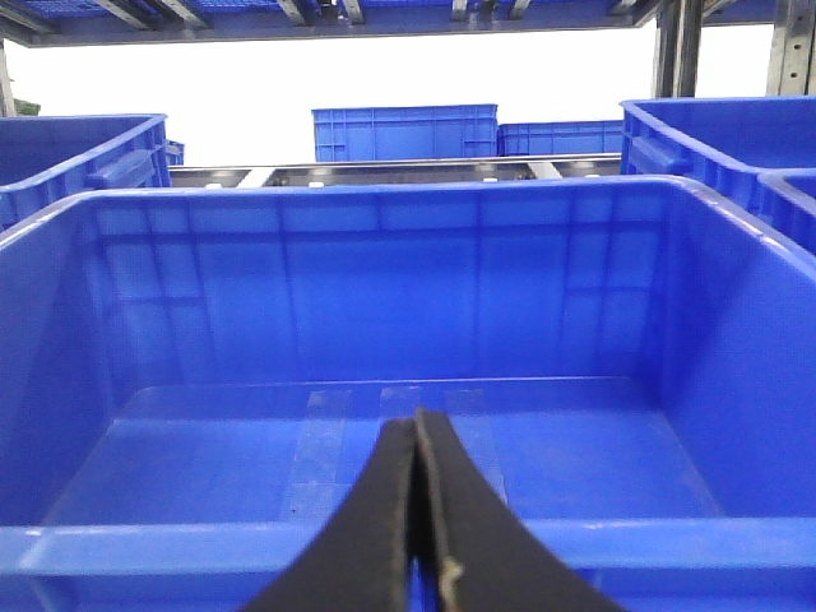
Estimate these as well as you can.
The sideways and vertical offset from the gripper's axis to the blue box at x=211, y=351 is 147 mm left and 135 mm down.
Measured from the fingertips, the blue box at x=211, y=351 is 385 mm away.
